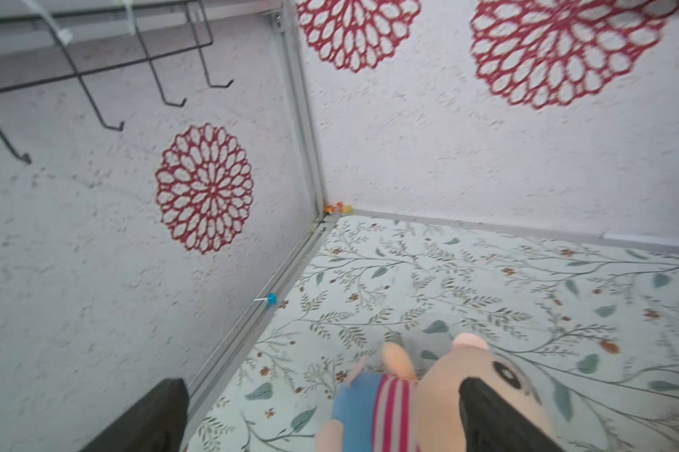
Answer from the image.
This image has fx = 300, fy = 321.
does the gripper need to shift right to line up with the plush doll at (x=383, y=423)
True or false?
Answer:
true
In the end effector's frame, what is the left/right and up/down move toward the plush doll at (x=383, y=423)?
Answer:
right by 4.2 cm and down by 14.0 cm
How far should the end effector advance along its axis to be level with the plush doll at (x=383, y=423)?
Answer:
roughly 7.6 cm
